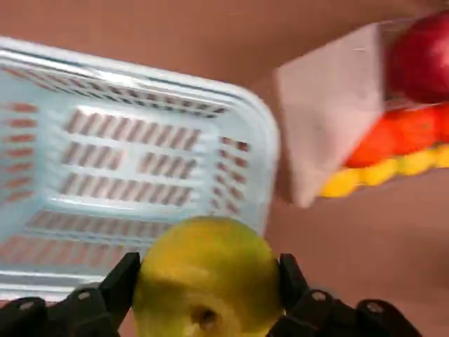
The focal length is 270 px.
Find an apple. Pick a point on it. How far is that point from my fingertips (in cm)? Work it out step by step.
Where the fingertips would meet: at (211, 260), depth ≈ 15.6 cm
Apple: at (208, 280), depth ≈ 11.6 cm
Forward = object depth - fingertip depth = 11.6 - 15.6 = -4.0 cm
Right of the fingertips ≈ 0.1 cm
Down from the fingertips ≈ -0.4 cm
Distance = √(forward² + right² + down²) = √((-4.0)² + 0.1² + (-0.4)²) = 4.0 cm
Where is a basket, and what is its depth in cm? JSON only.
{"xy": [119, 150], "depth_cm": 41.6}
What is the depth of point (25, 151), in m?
0.381
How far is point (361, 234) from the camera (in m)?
0.549
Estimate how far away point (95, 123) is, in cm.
40.2
